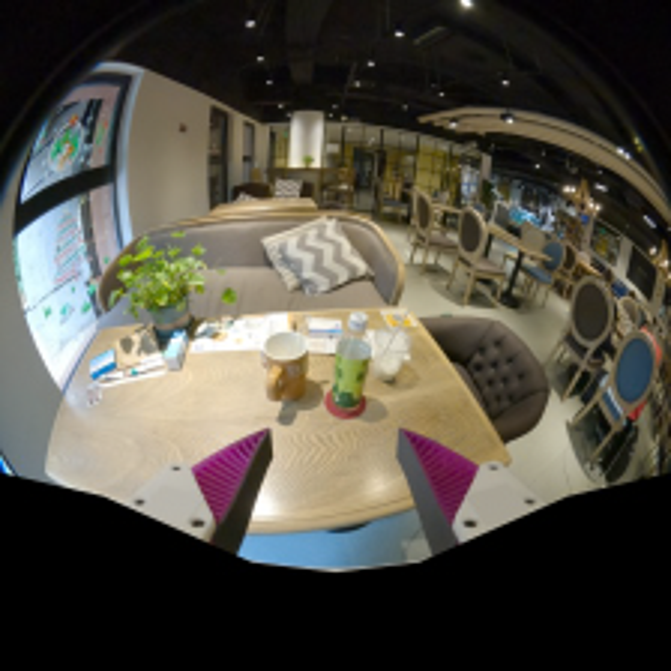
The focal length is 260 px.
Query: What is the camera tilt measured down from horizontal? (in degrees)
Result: 37
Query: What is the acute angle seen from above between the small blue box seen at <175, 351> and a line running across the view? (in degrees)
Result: 77
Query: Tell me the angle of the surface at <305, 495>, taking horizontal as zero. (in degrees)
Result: 0
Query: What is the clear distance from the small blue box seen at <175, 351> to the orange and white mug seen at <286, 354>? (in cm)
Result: 24.6
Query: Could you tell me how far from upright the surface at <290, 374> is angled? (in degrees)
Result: 2
